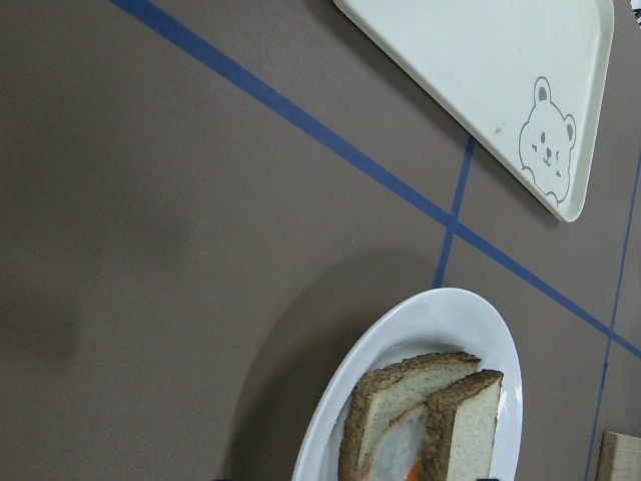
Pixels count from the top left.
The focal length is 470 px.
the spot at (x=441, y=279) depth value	34.0 cm
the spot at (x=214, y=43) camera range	21.2 cm
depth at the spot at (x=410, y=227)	31.3 cm
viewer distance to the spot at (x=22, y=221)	16.6 cm
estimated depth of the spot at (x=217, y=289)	22.0 cm
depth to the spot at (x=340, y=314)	27.3 cm
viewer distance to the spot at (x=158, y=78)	19.6 cm
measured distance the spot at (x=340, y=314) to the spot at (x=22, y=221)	16.7 cm
